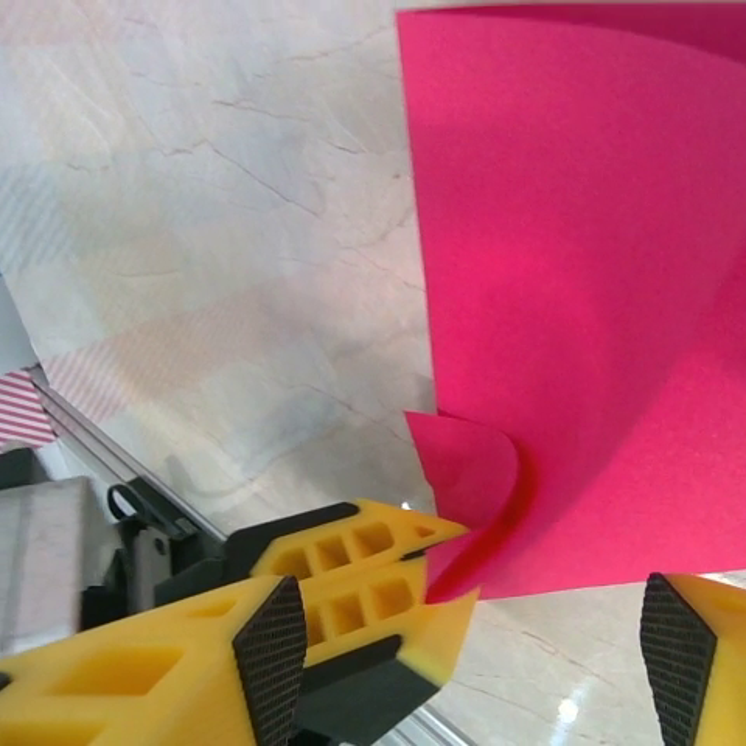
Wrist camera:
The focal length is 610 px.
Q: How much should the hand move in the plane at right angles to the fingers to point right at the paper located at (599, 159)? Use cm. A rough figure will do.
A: right 2, up 6
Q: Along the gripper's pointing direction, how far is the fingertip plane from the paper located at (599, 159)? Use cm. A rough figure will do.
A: 6
